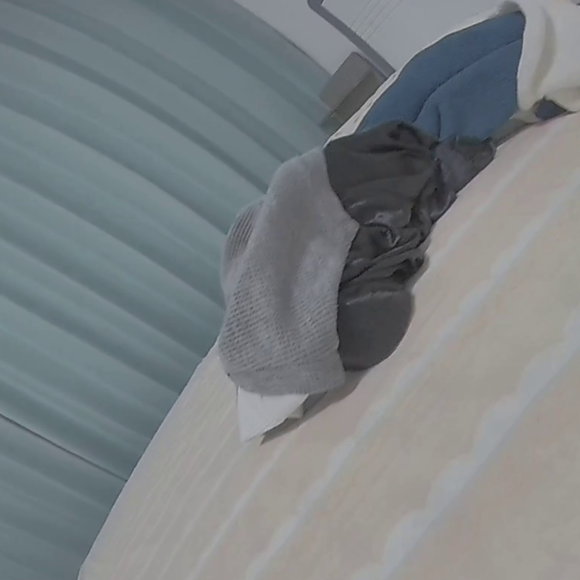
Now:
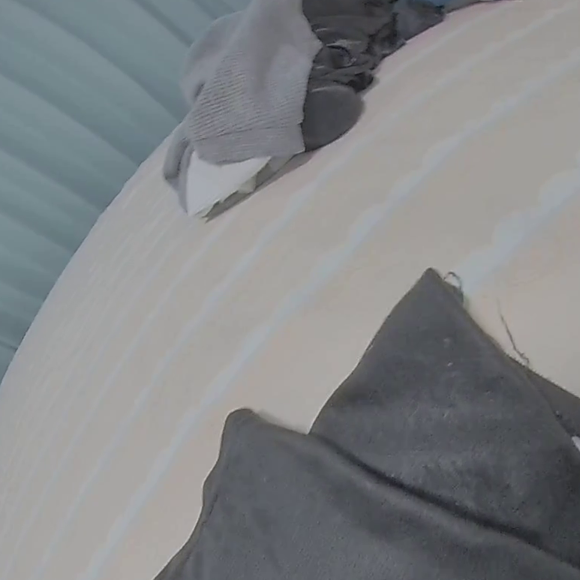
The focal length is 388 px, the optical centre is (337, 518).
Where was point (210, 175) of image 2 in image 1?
[254, 404]
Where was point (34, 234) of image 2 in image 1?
[140, 377]
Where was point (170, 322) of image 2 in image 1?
[219, 577]
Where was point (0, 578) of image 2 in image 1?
out of view
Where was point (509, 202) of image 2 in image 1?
out of view
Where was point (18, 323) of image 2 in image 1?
[127, 456]
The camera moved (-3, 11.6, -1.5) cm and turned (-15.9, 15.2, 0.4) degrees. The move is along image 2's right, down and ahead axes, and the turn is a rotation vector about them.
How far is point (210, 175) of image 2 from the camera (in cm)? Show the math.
In image 1: (254, 404)
Lens distortion: too large to triangulate
Depth ≈ 23.7 cm
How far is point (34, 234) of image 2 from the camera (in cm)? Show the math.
In image 1: (140, 377)
Lens distortion: too large to triangulate
Depth ≈ 90.9 cm
